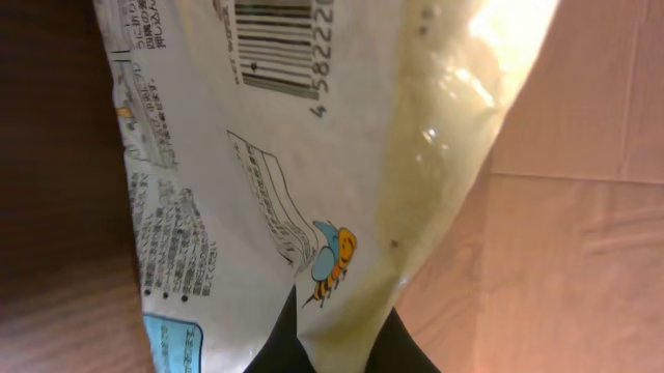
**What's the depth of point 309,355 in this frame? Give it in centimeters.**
Approximately 6.3 centimeters.

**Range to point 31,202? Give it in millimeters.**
Estimated at 95 millimeters.

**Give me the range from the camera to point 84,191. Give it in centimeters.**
Depth: 10.6 centimeters.

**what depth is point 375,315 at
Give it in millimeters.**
Close to 71 millimeters.

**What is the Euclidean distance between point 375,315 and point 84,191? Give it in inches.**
Around 3.8 inches.

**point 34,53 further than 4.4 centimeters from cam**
yes

